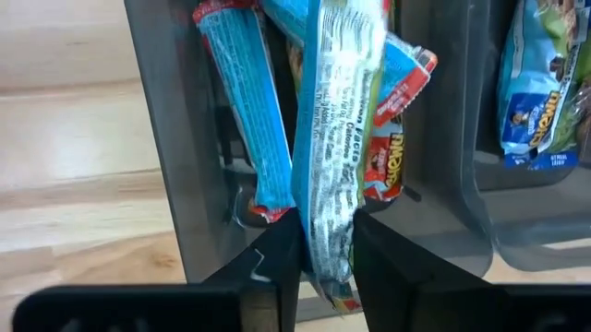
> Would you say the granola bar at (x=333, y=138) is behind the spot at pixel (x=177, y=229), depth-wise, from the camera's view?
No.
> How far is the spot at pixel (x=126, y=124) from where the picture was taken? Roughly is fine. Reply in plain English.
The spot at pixel (x=126, y=124) has a depth from the camera of 18 centimeters.
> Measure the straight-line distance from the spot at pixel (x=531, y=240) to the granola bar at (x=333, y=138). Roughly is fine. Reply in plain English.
Straight-line distance, the spot at pixel (x=531, y=240) to the granola bar at (x=333, y=138): 25 centimeters.
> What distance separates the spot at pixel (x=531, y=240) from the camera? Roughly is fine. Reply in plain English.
The spot at pixel (x=531, y=240) has a depth from the camera of 24 centimeters.
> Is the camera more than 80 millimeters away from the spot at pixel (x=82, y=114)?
Yes.
